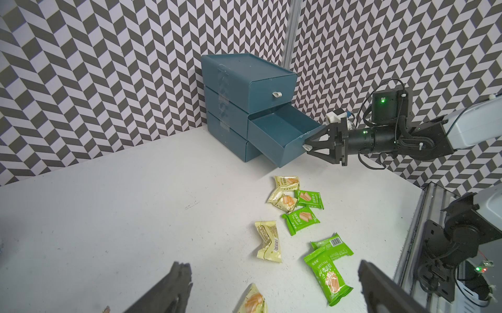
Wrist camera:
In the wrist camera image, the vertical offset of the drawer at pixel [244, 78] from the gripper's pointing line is 7.1 cm up.
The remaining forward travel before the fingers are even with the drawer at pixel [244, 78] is 40.3 cm.
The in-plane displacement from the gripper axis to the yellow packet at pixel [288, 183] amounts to 7.2 cm to the right and 17.9 cm down.
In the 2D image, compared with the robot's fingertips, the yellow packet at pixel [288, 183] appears higher.
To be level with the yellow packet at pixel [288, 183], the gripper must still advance 35.8 cm.
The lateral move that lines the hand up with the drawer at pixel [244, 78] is 4.3 cm to the left.
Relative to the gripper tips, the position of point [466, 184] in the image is higher.
